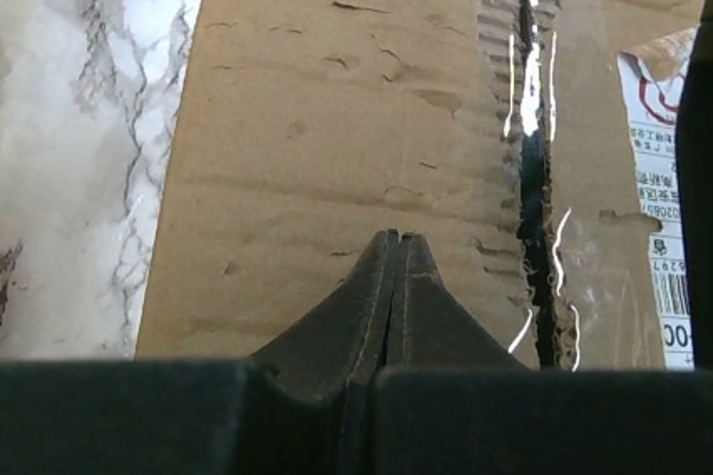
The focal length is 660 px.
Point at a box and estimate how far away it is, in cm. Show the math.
Position in the image: (362, 99)
Endpoints: (187, 79), (630, 149)
Size in the image = sqrt((630 - 187)^2 + (149 - 79)^2) = 448 px
Actual size: about 12.2 cm
Depth = focal length * actual size / size in the image = 660 * 12.2 / 448 = 18.0 cm
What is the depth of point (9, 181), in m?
0.304
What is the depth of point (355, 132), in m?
0.163
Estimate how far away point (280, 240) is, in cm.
14.6
